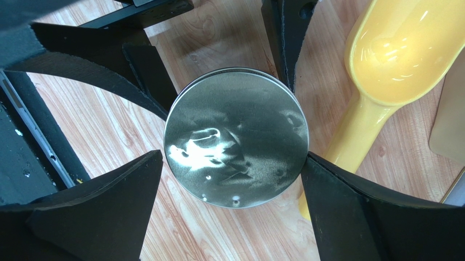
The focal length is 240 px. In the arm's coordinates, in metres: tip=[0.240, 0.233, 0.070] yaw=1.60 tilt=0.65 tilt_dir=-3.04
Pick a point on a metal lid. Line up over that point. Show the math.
Metal lid: pixel (236, 128)
Where the gripper would land: (228, 156)
Gap right in the image ≈ 0.006 m
Gap up in the image ≈ 0.022 m
Image right, in the arm's axes = (cos(yaw), sin(yaw)) = (cos(1.60), sin(1.60)) = (-0.029, 1.000)
Image up, in the arm's axes = (-sin(yaw), cos(yaw)) = (-1.000, -0.029)
Move = gap right * image right + gap up * image up = 0.006 * (-0.029, 1.000) + 0.022 * (-1.000, -0.029) = (-0.022, 0.005) m
New position = tip + move = (0.240, 0.233) + (-0.022, 0.005) = (0.218, 0.238) m
Distance to move = sqrt((-0.022)^2 + 0.005^2) = 0.023 m
Lined up to begin with (within 0.02 m)? 0.023 >= 0.02, so no
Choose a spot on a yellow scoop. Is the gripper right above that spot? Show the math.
Yellow scoop: pixel (405, 41)
Where the gripper would land: (228, 156)
Gap right in the image ≈ 0.118 m
Gap up in the image ≈ 0.072 m
Image right, in the arm's axes = (cos(yaw), sin(yaw)) = (cos(1.60), sin(1.60)) = (-0.029, 1.000)
Image up, in the arm's axes = (-sin(yaw), cos(yaw)) = (-1.000, -0.029)
Move = gap right * image right + gap up * image up = 0.118 * (-0.029, 1.000) + 0.072 * (-1.000, -0.029) = (-0.075, 0.116) m
New position = tip + move = (0.240, 0.233) + (-0.075, 0.116) = (0.165, 0.349) m
Distance to move = sqrt((-0.075)^2 + 0.116^2) = 0.138 m
Lined up (within 0.02 m)? 0.138 >= 0.02, so no
